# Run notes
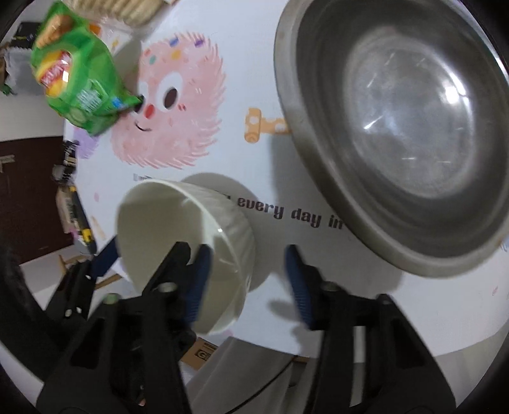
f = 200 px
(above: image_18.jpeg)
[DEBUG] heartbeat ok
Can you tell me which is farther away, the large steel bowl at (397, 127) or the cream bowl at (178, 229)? The cream bowl.
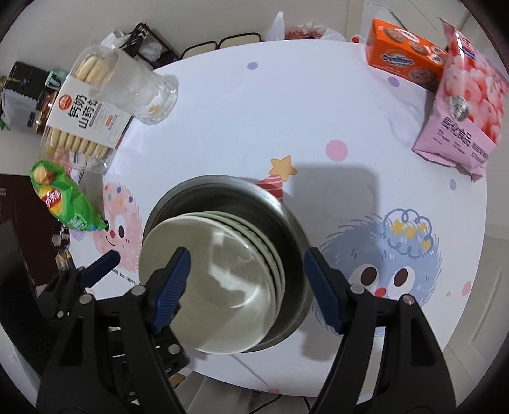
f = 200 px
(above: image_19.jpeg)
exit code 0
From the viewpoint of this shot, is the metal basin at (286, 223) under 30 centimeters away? Yes.
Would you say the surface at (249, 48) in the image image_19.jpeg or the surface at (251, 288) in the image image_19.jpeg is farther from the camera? The surface at (249, 48) in the image image_19.jpeg.
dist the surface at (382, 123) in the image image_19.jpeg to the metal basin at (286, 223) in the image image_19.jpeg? About 16.6 centimeters.
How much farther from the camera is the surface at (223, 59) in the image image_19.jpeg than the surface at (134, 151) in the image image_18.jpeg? 4.5 centimeters.
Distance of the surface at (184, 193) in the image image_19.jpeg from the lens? About 18.5 centimeters.
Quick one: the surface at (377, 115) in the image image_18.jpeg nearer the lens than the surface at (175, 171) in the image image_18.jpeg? Yes.
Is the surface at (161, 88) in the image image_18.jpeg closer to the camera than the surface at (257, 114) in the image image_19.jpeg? Yes.
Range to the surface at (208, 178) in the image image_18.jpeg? About 15.6 centimeters.
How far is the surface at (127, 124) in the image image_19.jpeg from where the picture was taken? About 28.1 centimeters.
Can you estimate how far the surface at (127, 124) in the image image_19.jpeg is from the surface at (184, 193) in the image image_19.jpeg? About 21.9 centimeters.
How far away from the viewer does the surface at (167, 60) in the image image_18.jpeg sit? About 15.4 centimeters.
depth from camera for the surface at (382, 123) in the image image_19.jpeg About 17.2 centimeters.
